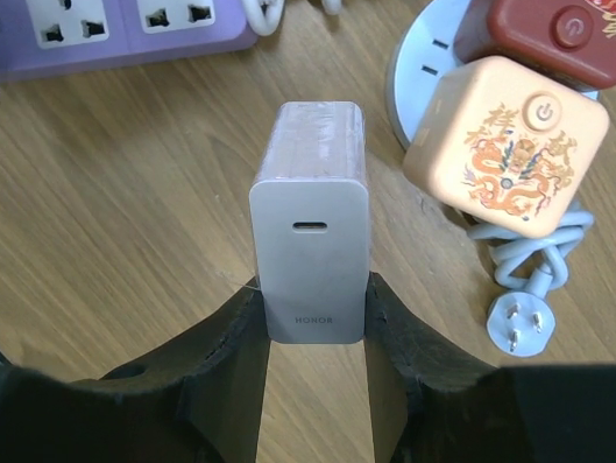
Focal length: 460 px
How far is the surface at [136, 350] from the surface at [471, 72]? -> 0.244 meters.
the camera and the surface at [462, 137] less than 0.27 meters apart? -> Yep.
Measure the surface at [462, 137] to the surface at [297, 70], straight line. -> 0.115 meters.
Would you say the surface at [471, 72] is behind the surface at [136, 350], depth-wise, from the camera's view? -> Nope.
